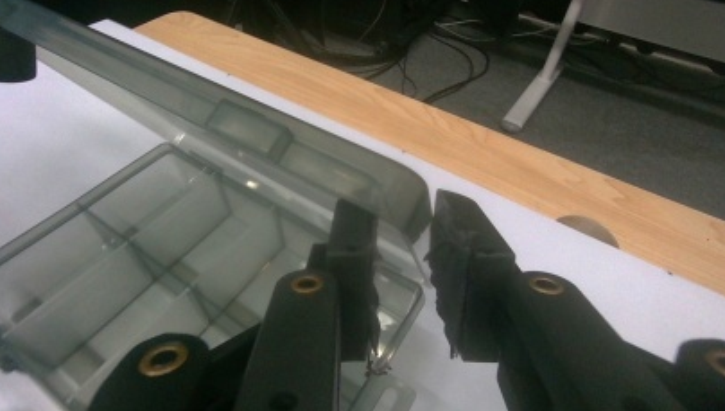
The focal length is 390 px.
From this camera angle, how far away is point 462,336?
0.258 ft

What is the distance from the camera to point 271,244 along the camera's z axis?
242 millimetres

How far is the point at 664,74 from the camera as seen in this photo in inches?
61.12

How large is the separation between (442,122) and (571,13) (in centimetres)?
125.7

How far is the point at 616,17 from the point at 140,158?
1.56 m

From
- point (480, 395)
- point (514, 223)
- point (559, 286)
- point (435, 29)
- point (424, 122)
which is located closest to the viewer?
point (559, 286)

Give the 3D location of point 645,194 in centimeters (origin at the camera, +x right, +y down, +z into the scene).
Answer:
(23.6, -0.9, 32.2)

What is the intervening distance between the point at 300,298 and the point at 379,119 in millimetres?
331

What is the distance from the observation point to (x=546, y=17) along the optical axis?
172.4 cm

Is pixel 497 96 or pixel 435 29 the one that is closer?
pixel 497 96

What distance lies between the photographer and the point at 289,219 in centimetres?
23.8

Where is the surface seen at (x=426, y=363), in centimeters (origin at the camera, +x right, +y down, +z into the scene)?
(3.5, 8.5, 21.1)

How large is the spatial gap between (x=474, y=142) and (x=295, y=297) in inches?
12.82

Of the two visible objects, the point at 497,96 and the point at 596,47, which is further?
the point at 596,47

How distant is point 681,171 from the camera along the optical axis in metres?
1.22

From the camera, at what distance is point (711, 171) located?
3.989 feet

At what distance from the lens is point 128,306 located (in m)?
0.23

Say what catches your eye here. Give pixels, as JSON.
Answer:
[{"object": "lid", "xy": [255, 122]}]
